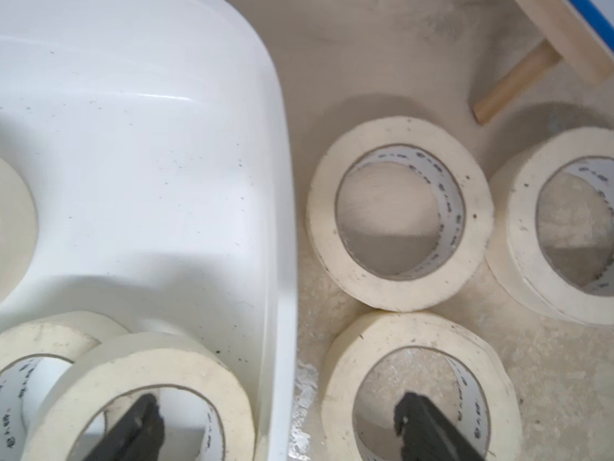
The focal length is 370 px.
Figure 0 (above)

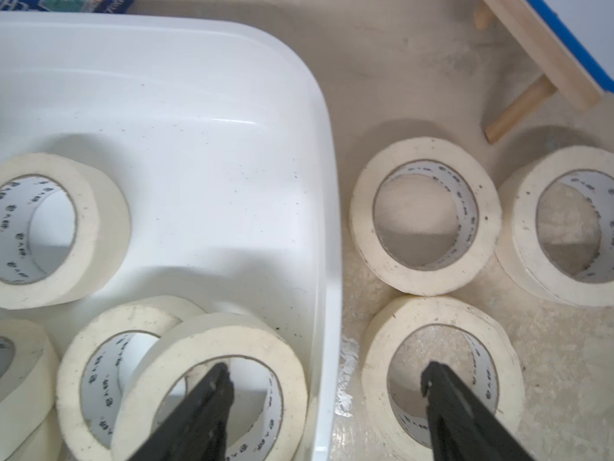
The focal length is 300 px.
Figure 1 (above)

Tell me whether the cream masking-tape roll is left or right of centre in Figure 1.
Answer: right
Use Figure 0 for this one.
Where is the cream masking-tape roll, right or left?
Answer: right
